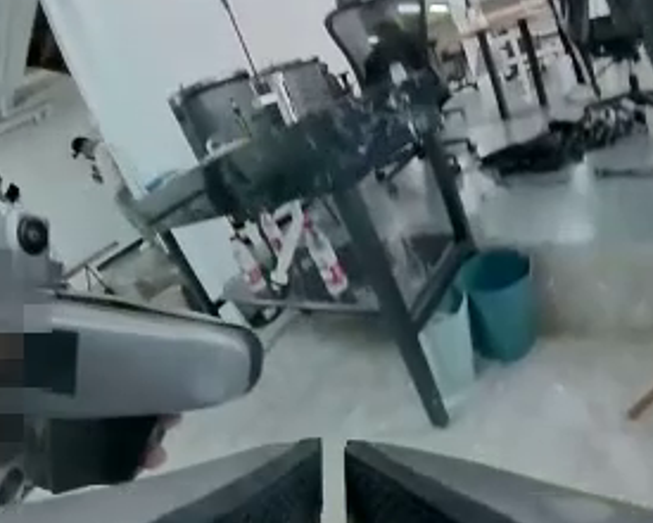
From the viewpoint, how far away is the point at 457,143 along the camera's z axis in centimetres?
222.5

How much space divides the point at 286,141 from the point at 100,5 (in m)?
1.85

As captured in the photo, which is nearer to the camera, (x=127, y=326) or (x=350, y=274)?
(x=127, y=326)

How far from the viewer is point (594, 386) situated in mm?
821

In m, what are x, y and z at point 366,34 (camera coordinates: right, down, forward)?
(0.205, -1.175, 1.678)

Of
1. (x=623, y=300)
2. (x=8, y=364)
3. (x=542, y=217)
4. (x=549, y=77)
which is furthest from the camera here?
(x=549, y=77)

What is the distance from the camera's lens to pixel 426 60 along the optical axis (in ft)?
5.67

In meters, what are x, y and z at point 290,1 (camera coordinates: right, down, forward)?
(-0.398, -2.854, 3.447)

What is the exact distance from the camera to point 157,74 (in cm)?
194.6

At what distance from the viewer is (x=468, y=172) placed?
1.84 metres

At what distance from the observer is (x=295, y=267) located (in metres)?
1.30

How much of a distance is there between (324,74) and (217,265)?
2131 millimetres

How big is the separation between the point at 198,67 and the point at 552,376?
2644 mm

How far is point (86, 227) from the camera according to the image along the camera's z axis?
14.750ft

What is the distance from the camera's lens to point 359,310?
97.8 cm

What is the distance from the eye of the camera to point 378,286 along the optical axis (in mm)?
780

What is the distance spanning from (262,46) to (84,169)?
3231 mm

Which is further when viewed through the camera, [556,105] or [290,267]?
[556,105]

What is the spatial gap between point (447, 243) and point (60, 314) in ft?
3.69

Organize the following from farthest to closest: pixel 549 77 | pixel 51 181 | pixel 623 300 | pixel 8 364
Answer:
pixel 51 181
pixel 549 77
pixel 623 300
pixel 8 364

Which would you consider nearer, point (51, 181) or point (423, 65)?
point (423, 65)

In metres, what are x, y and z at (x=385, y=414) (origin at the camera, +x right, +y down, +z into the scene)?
(0.188, 0.487, 1.074)

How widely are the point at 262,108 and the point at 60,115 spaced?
15.836 feet
